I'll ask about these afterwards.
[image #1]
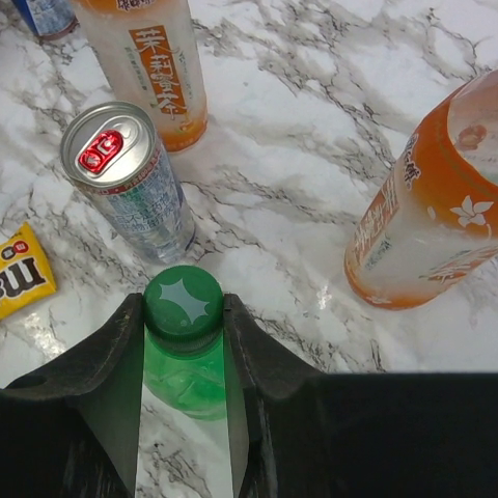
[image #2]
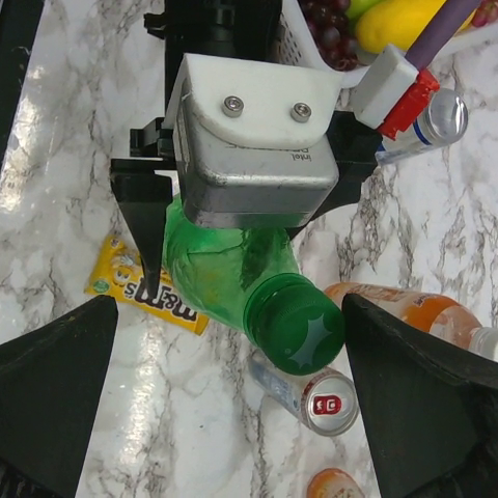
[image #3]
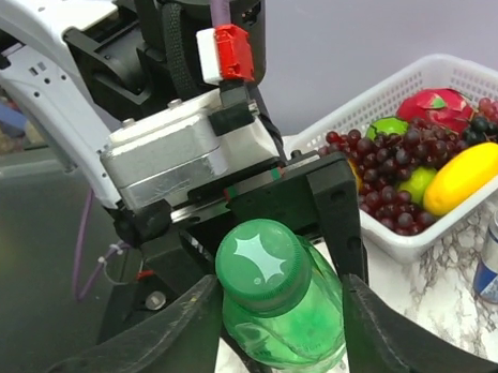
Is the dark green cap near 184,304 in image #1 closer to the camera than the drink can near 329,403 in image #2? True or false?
True.
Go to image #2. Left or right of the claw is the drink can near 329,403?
Right.
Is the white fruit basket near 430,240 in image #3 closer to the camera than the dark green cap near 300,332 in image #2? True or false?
False.
